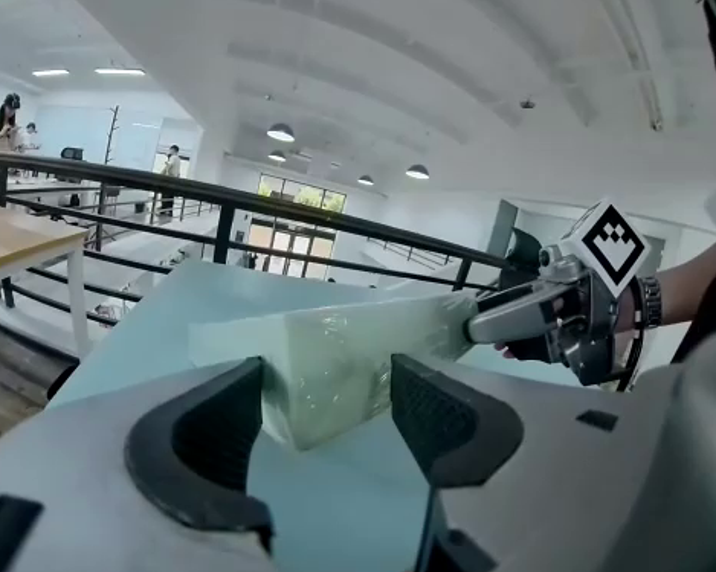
<question>Tell me if the table near (x=165, y=322) is farther away than the spot at pixel (x=142, y=131).</question>
<answer>No.</answer>
<question>The spot at pixel (x=362, y=250) — depth? A rough figure will do.</question>
<answer>27 feet.</answer>
<question>Is the spot at pixel (x=426, y=67) farther from the camera than the spot at pixel (x=179, y=66)?</question>
<answer>Yes.</answer>
